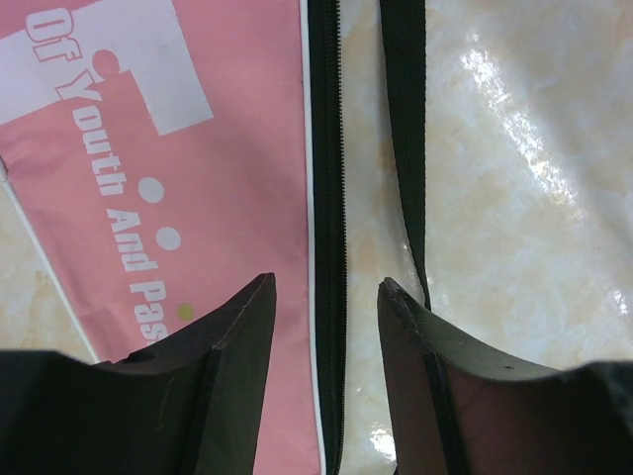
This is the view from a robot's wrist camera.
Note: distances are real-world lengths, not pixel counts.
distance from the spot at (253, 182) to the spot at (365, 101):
6.0 cm
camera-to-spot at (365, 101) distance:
16.7 cm
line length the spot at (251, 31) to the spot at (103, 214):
11.5 cm
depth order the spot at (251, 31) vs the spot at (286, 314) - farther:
the spot at (286, 314)
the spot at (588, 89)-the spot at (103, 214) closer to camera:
the spot at (588, 89)
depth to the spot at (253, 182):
17.2 cm
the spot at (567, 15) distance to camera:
15.3 cm
